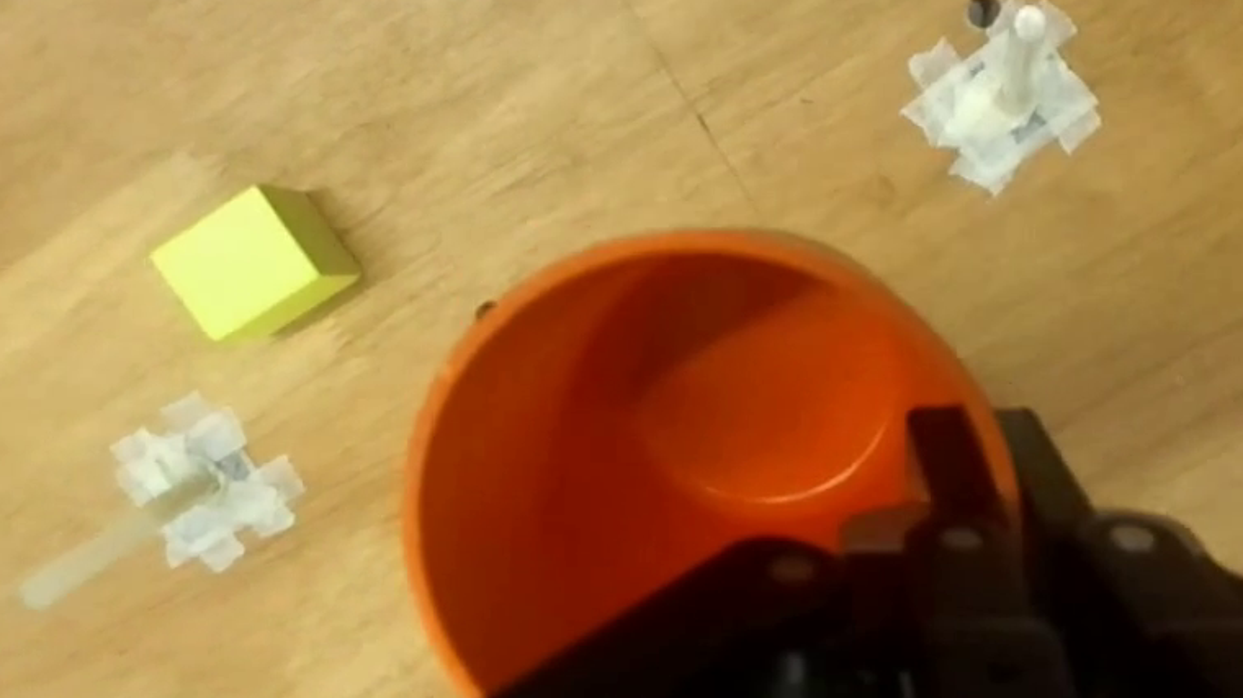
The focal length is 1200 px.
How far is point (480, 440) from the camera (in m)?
0.17
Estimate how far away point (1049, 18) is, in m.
0.32
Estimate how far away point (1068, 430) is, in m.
0.35
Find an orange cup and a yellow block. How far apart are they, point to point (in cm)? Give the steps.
Orange cup: at (677, 391), depth ≈ 22.1 cm
Yellow block: at (257, 265), depth ≈ 30.7 cm
Offset in the image plane ≈ 11.7 cm
Depth offset = 30.7 - 22.1 = 8.6 cm
Distance = sqrt(offset in the image plane^2 + depth offset^2) = sqrt(11.7^2 + 8.6^2) = 14.5 cm
